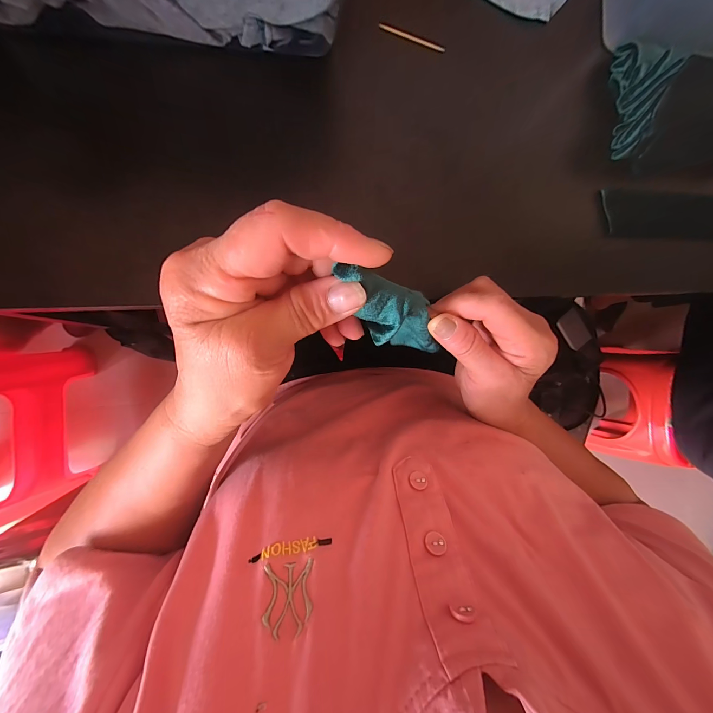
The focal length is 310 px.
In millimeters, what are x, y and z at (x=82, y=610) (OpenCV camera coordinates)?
(-157, 146, 175)

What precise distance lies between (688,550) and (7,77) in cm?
64.8

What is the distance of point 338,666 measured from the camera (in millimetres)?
130

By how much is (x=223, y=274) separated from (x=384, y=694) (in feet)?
0.597

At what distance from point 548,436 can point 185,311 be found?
1.007 ft

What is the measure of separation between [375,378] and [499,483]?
0.176 meters

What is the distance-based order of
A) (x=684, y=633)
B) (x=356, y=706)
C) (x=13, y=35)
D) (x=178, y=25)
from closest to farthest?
(x=356, y=706) → (x=684, y=633) → (x=178, y=25) → (x=13, y=35)

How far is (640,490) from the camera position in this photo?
1.430 meters

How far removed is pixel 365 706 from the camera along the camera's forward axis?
121 mm

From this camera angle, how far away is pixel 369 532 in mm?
177

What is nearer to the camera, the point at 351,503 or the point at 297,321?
the point at 297,321

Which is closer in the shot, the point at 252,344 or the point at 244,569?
the point at 252,344

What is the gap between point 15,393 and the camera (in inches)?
26.76

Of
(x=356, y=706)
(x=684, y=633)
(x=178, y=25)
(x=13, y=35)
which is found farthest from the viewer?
(x=13, y=35)

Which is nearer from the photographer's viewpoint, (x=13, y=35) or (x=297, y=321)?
(x=297, y=321)

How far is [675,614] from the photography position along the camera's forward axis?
0.153m

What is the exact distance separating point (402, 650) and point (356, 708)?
0.087ft

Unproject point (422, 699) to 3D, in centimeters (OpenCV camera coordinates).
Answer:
(2.6, 13.6, 12.1)

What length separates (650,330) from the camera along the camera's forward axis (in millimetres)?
1188

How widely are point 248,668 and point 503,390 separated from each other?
0.664 feet

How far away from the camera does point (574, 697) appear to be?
0.129 metres

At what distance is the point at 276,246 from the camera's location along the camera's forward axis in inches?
4.66

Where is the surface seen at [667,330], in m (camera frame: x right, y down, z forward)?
(1.139, -0.094, 1.118)
